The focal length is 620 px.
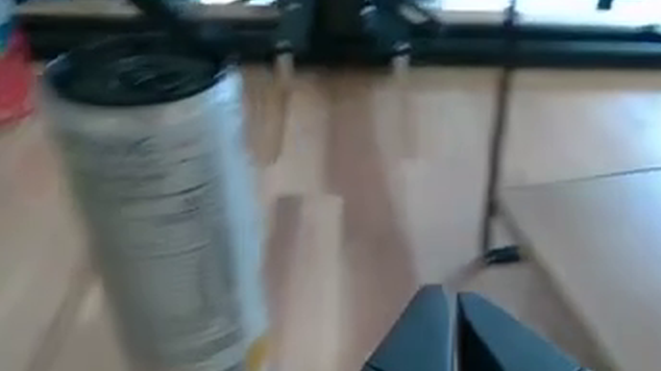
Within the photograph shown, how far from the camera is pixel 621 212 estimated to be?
0.318 metres

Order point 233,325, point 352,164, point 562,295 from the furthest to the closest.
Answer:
point 352,164 → point 562,295 → point 233,325

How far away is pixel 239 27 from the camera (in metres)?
0.630

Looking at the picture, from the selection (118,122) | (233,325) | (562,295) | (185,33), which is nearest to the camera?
(118,122)

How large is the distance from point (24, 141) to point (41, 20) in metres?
0.224

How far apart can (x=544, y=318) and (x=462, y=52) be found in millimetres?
342

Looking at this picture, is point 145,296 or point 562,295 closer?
point 145,296

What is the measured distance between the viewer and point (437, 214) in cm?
39.6

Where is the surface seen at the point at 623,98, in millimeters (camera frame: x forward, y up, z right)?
(537, 78, 265)

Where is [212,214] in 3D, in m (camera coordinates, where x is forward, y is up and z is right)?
(0.202, -0.009, -0.036)

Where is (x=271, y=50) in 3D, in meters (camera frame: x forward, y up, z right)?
(0.595, 0.125, -0.052)

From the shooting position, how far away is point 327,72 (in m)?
0.586

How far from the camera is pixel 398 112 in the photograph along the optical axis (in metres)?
0.518

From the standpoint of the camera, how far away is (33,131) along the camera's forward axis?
492 mm

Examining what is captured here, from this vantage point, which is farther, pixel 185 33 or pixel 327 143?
pixel 185 33

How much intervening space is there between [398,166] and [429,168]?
2.2 centimetres

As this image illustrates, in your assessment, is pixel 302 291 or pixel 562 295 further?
pixel 302 291

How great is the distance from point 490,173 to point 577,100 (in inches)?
7.09

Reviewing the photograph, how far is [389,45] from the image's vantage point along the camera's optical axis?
0.581 metres

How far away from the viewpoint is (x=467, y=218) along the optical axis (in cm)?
39.1

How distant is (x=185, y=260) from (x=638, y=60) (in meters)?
0.541

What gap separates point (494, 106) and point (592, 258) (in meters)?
0.252

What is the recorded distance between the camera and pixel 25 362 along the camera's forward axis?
304mm
